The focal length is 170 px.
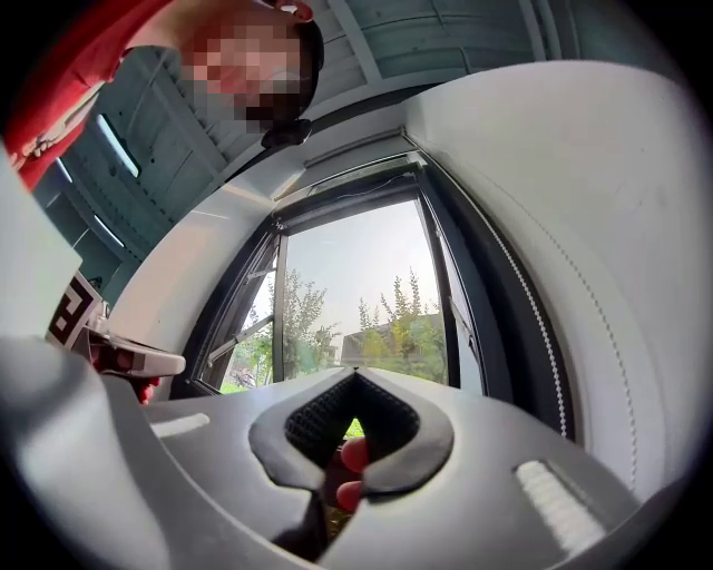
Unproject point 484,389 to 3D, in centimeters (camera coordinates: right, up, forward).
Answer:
(14.9, -12.0, 15.0)

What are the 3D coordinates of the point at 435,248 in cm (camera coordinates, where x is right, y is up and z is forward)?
(24.8, 11.6, 49.2)

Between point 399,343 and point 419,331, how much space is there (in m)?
0.07

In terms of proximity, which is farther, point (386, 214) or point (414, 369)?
point (386, 214)

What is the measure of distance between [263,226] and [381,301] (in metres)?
0.61

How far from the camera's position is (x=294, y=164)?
963 millimetres

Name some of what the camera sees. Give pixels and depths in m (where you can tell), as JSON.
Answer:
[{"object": "top bar", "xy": [351, 182], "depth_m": 0.602}, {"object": "bead chain", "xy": [544, 334]}]

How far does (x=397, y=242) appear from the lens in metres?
0.58

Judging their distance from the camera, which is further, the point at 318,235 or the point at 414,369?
the point at 318,235

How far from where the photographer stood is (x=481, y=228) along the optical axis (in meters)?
0.23

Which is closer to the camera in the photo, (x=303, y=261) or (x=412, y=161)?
(x=412, y=161)

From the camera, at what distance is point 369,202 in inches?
24.38

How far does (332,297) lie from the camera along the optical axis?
62.8 cm

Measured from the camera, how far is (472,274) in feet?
0.75

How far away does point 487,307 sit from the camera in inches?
7.56

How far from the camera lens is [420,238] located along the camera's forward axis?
555mm

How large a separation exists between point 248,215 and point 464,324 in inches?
33.26

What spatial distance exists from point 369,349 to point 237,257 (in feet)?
1.91
